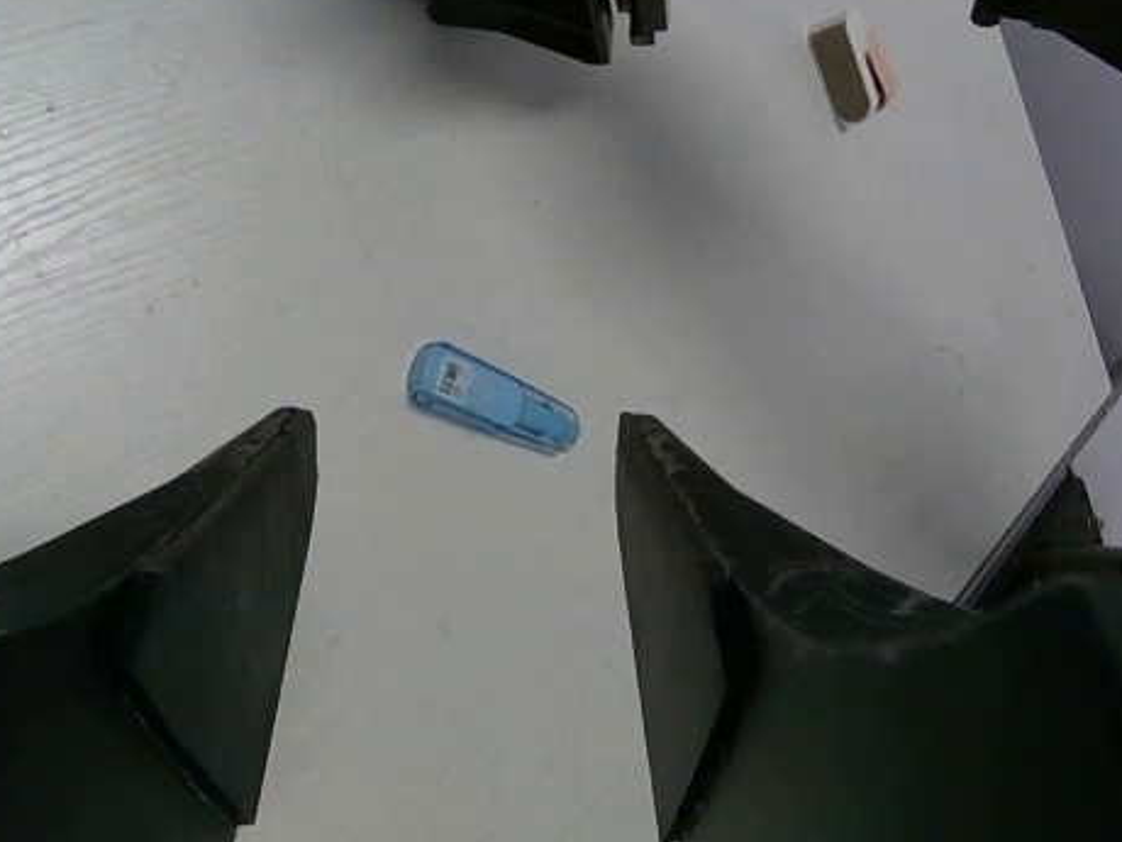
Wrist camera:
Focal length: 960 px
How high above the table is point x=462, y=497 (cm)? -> 0 centimeters
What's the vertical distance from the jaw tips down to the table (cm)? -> 21 centimeters
